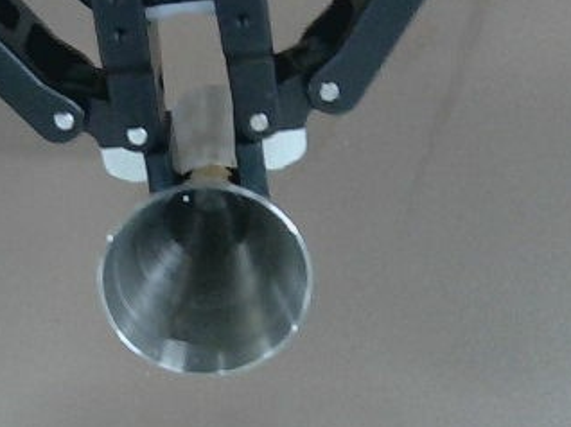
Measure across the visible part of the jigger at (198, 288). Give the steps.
Physical span ~ 4.9 cm
Edge pixels: (135, 353), (279, 208)
Span in the image = sqrt((279 - 135)**2 + (353 - 208)**2) = 204 px
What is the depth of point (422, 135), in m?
0.374
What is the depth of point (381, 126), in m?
0.374
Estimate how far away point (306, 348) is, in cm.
37.3
